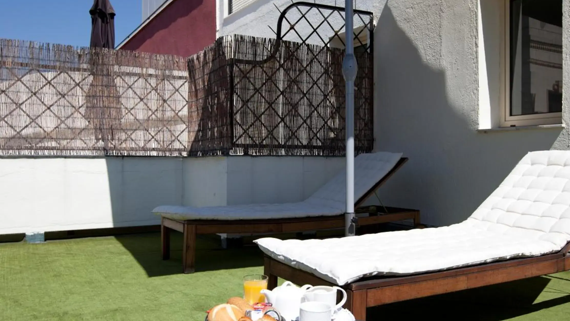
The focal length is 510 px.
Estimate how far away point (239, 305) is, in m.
1.54
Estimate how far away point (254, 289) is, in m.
1.64
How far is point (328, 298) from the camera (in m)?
1.48
